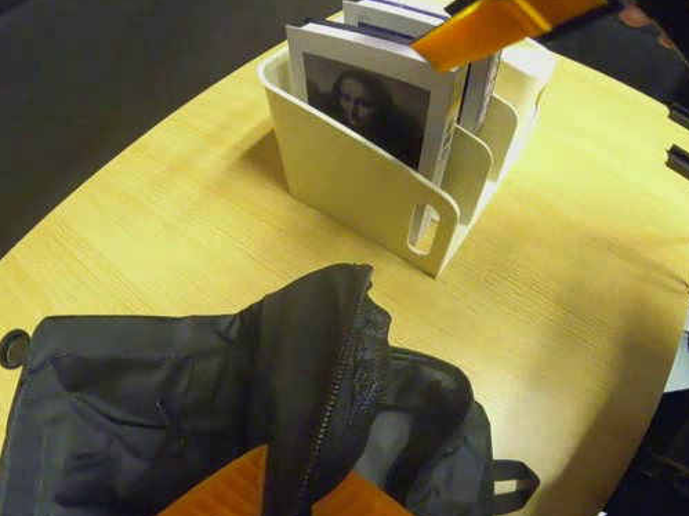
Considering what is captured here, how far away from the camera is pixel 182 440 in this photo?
0.30m

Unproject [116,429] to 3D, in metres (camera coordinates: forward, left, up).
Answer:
(0.291, 0.177, -0.156)

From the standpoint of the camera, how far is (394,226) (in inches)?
17.82

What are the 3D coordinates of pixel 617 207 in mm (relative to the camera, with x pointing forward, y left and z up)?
(541, -395, 85)

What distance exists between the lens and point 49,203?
508 millimetres

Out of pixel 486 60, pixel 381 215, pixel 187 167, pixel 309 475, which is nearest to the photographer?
pixel 309 475

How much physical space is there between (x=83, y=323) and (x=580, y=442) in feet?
1.68

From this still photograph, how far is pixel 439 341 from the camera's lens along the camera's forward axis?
1.444 ft

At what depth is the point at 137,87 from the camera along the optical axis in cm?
51.5

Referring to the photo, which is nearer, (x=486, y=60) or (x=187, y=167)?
(x=486, y=60)

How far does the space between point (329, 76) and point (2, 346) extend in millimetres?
519

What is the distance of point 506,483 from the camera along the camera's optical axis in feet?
1.17

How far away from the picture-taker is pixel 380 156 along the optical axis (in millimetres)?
376

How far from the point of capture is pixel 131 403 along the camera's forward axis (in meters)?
0.30

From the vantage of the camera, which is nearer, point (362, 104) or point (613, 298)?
point (362, 104)

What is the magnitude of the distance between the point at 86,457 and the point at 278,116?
0.40 m

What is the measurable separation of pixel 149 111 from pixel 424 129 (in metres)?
0.42

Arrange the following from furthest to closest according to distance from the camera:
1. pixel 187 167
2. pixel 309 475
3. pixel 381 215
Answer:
pixel 187 167
pixel 381 215
pixel 309 475

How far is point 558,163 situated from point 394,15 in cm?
34.8

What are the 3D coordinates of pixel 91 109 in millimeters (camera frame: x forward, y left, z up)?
(471, 315, 225)

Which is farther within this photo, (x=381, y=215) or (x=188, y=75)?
(x=188, y=75)

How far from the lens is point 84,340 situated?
32.6 centimetres

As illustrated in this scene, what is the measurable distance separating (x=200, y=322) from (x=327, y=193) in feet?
0.72
